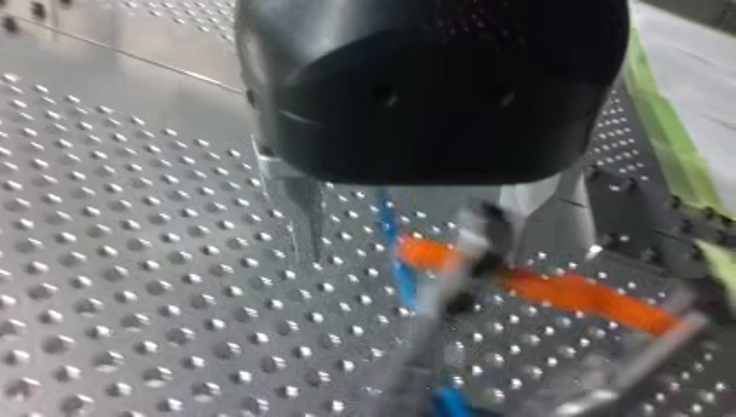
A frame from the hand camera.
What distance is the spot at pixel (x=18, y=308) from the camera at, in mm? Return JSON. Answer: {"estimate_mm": 212}
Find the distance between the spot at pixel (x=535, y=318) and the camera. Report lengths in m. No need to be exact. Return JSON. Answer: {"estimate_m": 0.29}
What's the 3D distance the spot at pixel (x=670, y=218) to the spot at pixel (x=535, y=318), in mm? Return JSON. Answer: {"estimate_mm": 190}
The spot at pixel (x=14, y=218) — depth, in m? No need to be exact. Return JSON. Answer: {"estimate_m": 0.24}
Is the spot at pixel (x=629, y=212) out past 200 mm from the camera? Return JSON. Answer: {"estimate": true}
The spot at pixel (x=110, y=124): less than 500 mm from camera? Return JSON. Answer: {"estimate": true}
